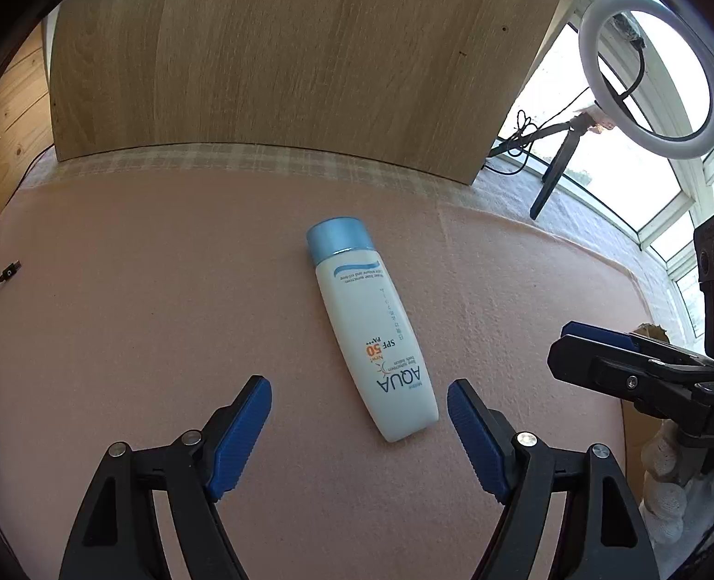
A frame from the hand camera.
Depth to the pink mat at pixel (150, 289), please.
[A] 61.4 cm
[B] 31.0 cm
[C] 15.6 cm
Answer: C
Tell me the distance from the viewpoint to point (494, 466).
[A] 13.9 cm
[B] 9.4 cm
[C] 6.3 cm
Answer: C
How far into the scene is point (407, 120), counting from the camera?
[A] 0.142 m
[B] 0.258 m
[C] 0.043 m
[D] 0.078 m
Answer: B
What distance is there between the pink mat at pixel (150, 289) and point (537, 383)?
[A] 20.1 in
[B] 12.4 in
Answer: B
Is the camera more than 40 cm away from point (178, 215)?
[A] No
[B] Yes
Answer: A
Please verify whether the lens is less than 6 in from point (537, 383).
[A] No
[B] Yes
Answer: A
